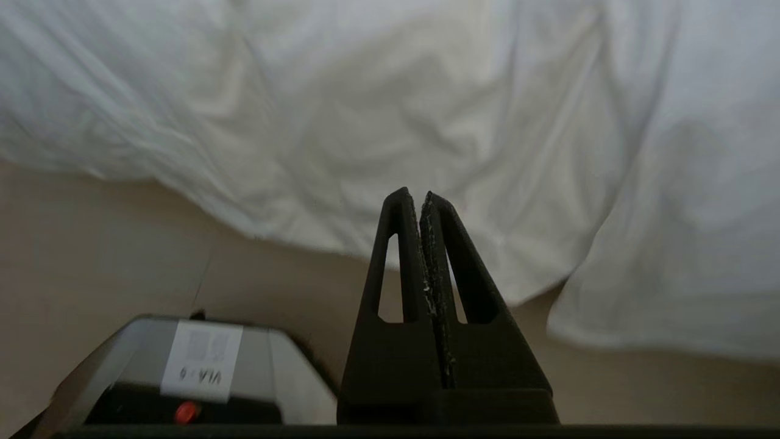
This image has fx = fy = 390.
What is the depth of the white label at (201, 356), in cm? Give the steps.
Actual span ≈ 9.8 cm
Edges: (193, 397), (209, 323)
Span in pixels = √((209 − 193)² + (397 − 323)²) = 76 px
Distance from the camera = focal length × actual span / span in pixels = 390 × 9.8 / 76 = 50.3 cm
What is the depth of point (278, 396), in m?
0.509
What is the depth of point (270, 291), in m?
0.835
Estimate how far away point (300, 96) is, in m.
0.413
